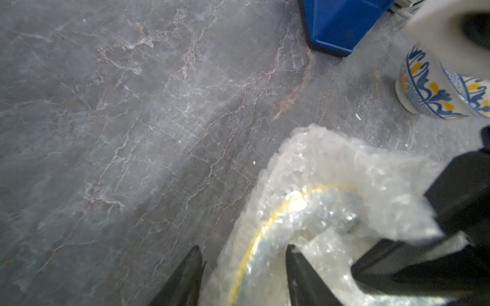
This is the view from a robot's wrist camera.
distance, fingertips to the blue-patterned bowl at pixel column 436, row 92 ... 10.0 in.
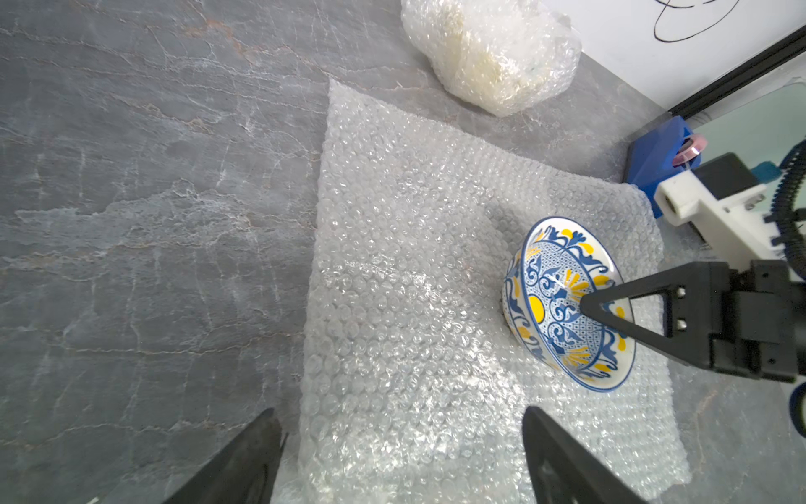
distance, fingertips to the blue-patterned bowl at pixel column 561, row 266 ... 8.1 in.
